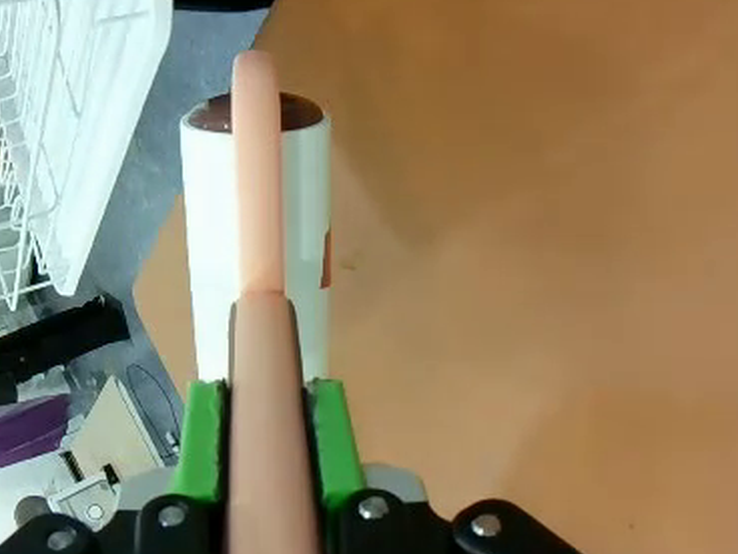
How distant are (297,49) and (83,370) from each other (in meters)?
4.317

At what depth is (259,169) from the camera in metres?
0.164

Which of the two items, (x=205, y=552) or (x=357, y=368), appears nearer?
(x=205, y=552)

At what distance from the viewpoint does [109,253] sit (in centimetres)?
368.9

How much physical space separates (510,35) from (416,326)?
0.262 metres

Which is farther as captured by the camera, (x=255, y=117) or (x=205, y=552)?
(x=255, y=117)

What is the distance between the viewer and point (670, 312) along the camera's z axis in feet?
1.375

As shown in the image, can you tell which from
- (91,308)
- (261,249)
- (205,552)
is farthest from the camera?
(91,308)

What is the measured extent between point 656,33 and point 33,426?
4.411 meters

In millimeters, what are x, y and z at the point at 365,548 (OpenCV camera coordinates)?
(0, 40, 103)

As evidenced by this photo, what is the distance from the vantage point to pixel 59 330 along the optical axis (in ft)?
11.700

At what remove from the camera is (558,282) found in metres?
0.479

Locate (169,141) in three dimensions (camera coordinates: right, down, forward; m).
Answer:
(-0.786, -0.537, 2.779)

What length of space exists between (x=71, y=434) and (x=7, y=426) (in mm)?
693

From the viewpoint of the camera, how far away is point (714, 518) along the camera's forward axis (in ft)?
1.422

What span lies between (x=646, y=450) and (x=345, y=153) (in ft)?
1.092

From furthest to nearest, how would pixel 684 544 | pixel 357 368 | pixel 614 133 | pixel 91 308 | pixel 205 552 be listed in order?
1. pixel 91 308
2. pixel 357 368
3. pixel 684 544
4. pixel 614 133
5. pixel 205 552

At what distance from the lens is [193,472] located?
122 mm

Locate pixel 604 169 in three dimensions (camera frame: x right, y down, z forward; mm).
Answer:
(143, -63, 422)

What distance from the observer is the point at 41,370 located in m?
3.528

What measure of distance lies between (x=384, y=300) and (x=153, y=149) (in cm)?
251.5

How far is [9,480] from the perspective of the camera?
4.448m

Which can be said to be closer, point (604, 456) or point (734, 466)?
point (734, 466)
